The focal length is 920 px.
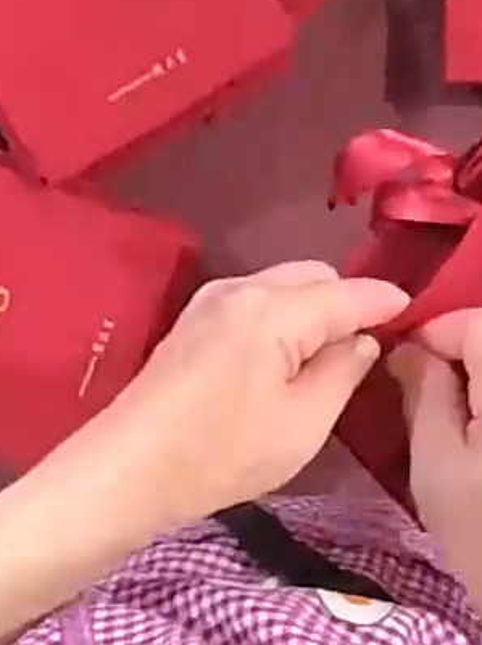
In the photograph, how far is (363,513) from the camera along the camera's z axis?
422mm

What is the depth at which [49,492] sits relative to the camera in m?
0.309

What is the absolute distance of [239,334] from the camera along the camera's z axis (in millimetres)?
298

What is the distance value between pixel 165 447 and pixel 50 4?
0.253 m

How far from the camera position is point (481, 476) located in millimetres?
307

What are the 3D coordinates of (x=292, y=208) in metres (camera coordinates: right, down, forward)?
(0.029, -0.062, 0.520)

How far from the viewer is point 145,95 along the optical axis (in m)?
0.463

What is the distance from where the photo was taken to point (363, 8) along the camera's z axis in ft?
1.695

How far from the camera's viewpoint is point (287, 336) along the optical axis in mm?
301

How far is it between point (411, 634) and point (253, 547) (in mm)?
105

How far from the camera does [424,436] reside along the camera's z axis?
1.079ft

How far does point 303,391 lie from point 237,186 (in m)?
0.230

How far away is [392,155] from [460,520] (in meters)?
0.149

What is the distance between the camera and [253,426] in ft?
0.975

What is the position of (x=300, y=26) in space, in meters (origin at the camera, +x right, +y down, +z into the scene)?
(0.033, -0.160, 0.517)

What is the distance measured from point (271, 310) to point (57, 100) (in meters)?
0.215

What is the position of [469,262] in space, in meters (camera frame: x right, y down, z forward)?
(0.089, -0.023, 0.356)
